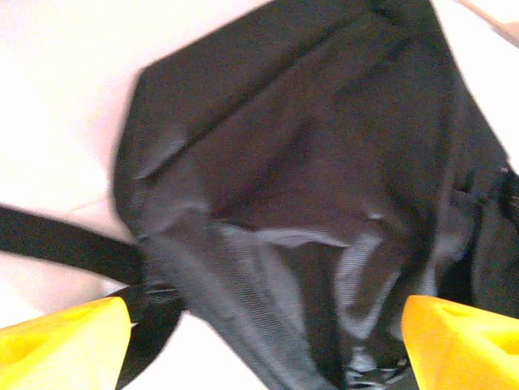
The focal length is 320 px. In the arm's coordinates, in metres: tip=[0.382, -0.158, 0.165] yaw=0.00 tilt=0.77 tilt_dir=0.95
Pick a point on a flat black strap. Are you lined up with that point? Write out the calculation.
Flat black strap: at (66, 244)
Going straight down, the gripper lands at: (183, 283)
Offset right in the picture ≈ -0.058 m
Offset up in the picture ≈ 0.021 m
Picture right, in the arm's axes = (cos(yaw), sin(yaw)) = (cos(0.00), sin(0.00)) = (1.000, 0.000)
Picture up, in the arm's axes = (-sin(yaw), cos(yaw)) = (0.000, 1.000)
Move = offset right × picture right + offset up × picture up = -0.058 × (1.000, 0.000) + 0.021 × (0.000, 1.000) = (-0.058, 0.021) m
Goal = tip + move = (0.382, -0.158) + (-0.058, 0.021) = (0.324, -0.137) m
Length of the move = √((-0.058)² + 0.021²) = 0.062 m
Lined up (within 0.02 m)? 0.062 ≥ 0.02, so no
